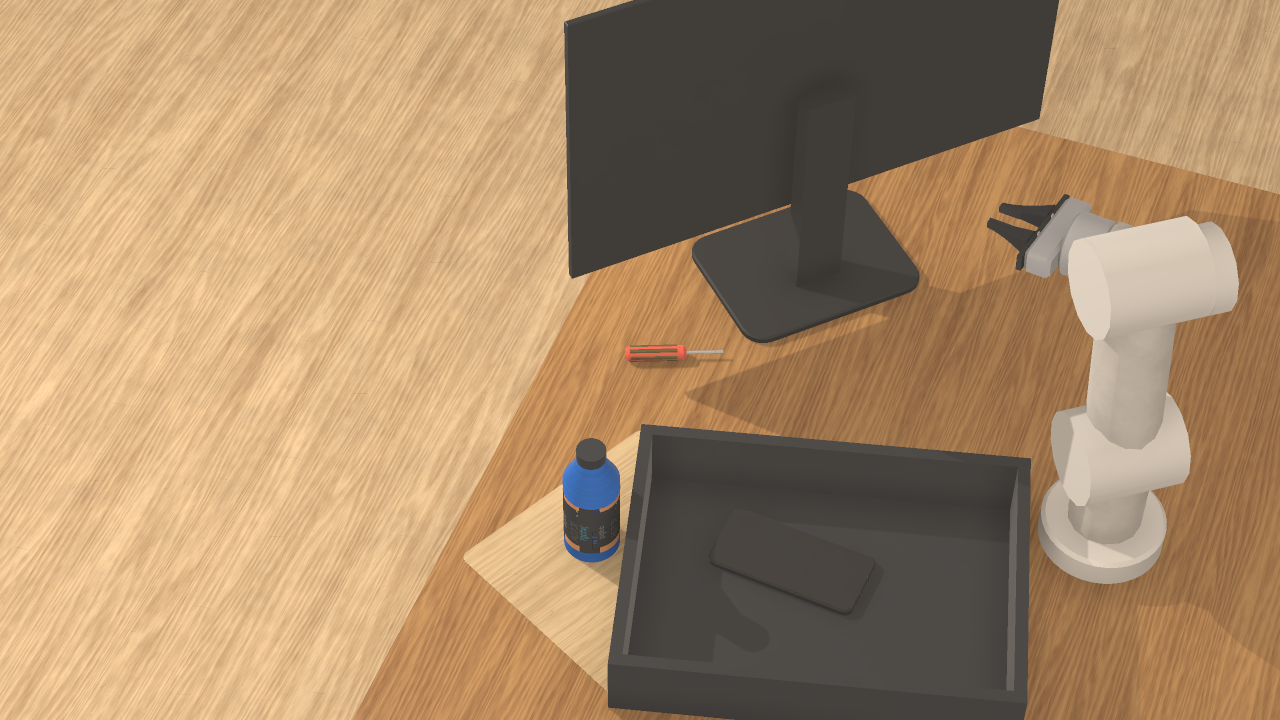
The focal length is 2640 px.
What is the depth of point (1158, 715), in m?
2.58
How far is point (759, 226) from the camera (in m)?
3.00
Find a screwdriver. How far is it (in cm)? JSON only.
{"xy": [660, 353], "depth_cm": 286.4}
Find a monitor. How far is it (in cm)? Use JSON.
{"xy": [781, 134], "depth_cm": 278.0}
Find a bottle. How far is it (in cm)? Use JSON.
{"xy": [591, 503], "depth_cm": 262.1}
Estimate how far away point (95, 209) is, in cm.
411.8
